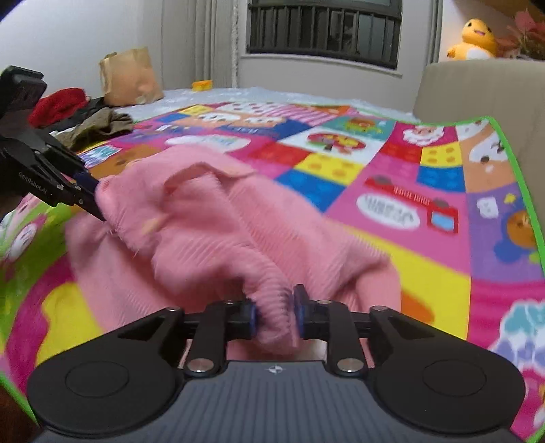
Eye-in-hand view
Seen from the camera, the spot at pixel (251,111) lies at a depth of 76 cm.
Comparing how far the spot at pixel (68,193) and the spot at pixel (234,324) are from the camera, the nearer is the spot at pixel (234,324).
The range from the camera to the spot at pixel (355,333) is 7 cm.
